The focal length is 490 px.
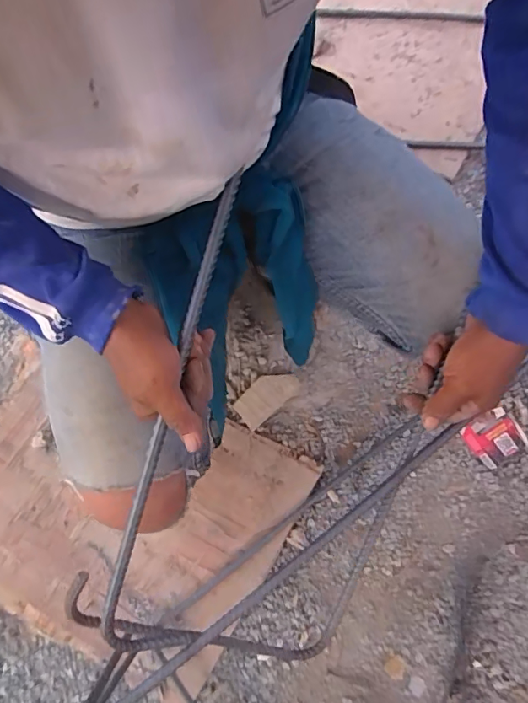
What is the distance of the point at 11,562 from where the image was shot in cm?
66.8

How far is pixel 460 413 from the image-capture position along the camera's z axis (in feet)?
1.505

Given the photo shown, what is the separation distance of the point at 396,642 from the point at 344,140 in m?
0.660

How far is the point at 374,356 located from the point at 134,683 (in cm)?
59.7

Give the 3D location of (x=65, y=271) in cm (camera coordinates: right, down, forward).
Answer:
(-14.8, -5.8, 36.2)

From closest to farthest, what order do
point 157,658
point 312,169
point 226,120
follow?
1. point 226,120
2. point 312,169
3. point 157,658

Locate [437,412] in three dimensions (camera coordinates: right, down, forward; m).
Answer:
(0.160, 0.059, 0.450)

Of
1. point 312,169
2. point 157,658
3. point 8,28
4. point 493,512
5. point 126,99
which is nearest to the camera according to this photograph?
point 8,28

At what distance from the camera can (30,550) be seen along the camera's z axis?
2.214 ft

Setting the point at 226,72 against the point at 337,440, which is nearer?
the point at 226,72

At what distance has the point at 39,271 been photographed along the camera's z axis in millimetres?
359

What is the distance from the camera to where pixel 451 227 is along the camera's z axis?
0.481 metres

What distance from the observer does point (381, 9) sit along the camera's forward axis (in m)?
0.963

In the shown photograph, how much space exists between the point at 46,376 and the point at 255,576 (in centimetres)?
41.1

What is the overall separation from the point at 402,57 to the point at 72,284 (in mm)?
805

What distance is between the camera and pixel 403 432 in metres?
0.751

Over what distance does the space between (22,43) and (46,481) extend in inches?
25.00

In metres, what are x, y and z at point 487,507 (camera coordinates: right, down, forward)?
(0.342, 0.242, 0.733)

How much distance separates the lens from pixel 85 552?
677mm

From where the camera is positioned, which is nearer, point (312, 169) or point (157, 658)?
point (312, 169)

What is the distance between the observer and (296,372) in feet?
2.543

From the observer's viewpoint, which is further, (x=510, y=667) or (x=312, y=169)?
(x=510, y=667)

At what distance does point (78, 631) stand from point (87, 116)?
0.668 metres
